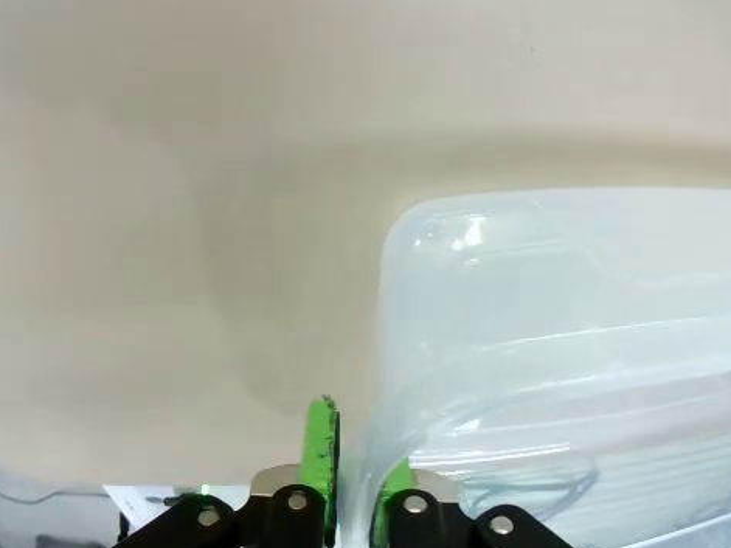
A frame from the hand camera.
the point at (208, 466) depth (from camera): 27.4 cm.
closer: the point at (47, 527) or the point at (421, 191): The point at (421, 191).
range to the point at (475, 145): 17.9 cm.
camera-to-point at (78, 291) distance: 19.6 cm.
depth reading for the point at (488, 159): 18.3 cm.
spatial distance the point at (47, 527) to the point at (475, 145): 243.8 cm.
